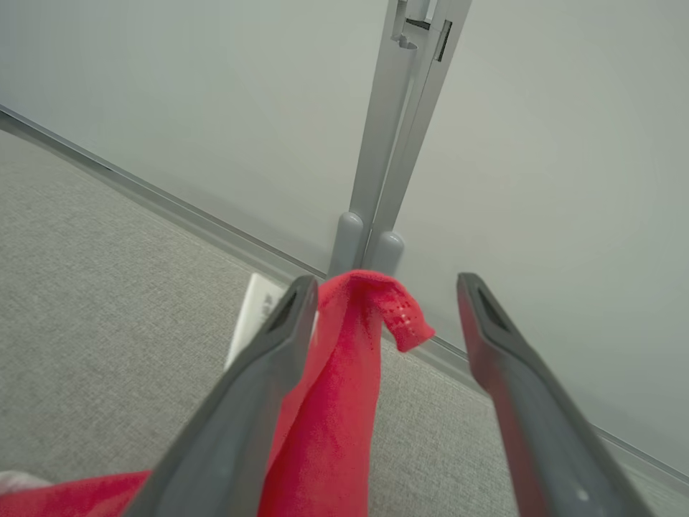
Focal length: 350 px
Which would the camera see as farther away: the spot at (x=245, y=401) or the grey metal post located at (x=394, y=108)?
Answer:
grey metal post located at (x=394, y=108)
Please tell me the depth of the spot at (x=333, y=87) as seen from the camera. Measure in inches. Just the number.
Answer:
16
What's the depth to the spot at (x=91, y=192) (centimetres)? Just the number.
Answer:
32
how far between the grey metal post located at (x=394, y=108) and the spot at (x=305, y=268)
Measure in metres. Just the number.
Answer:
0.32
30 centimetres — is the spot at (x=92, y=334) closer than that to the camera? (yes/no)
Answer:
yes
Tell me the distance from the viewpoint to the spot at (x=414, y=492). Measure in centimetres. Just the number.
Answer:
19
